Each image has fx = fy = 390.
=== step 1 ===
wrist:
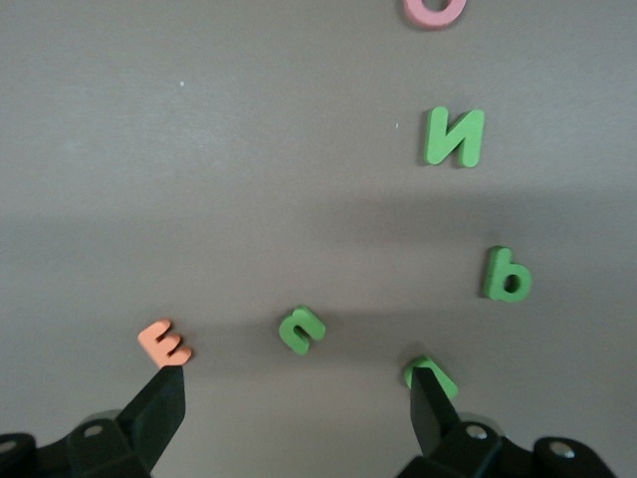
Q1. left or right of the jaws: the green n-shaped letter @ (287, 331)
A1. My answer: left.

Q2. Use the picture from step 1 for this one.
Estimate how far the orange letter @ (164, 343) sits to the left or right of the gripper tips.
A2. Close to 89 millimetres left.

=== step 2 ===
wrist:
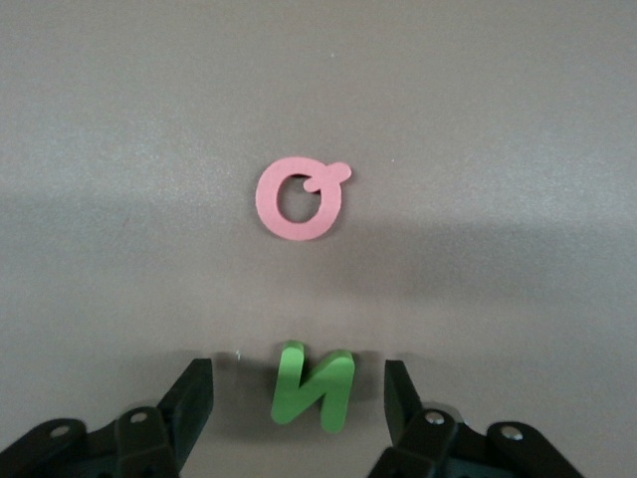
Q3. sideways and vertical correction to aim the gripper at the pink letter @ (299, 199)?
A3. 2 millimetres right and 80 millimetres up, then it's aligned.

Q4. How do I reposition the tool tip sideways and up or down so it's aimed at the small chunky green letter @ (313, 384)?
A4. 7 millimetres right and 7 millimetres up, then it's aligned.

